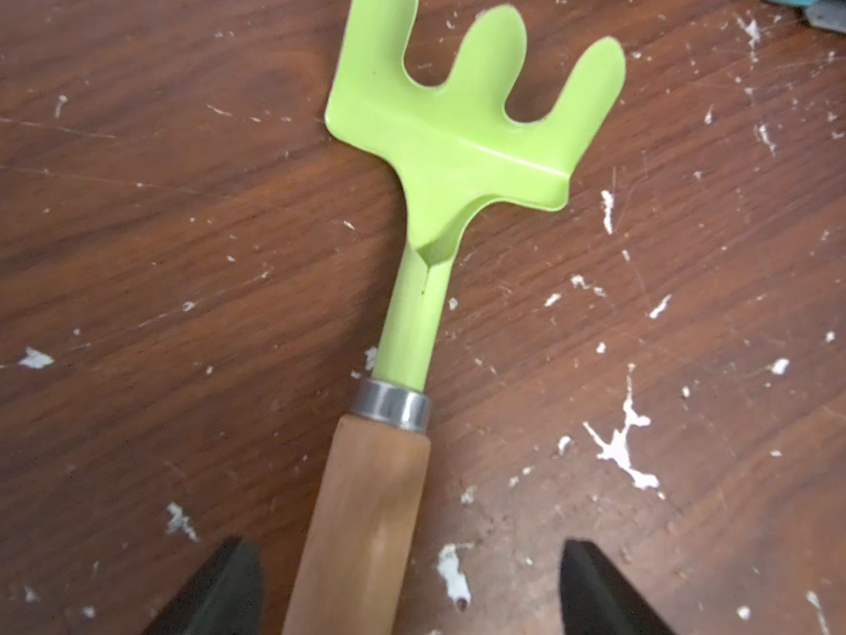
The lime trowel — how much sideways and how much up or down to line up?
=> right 1.7 cm, up 5.0 cm
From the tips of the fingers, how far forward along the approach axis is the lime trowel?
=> around 7.2 cm
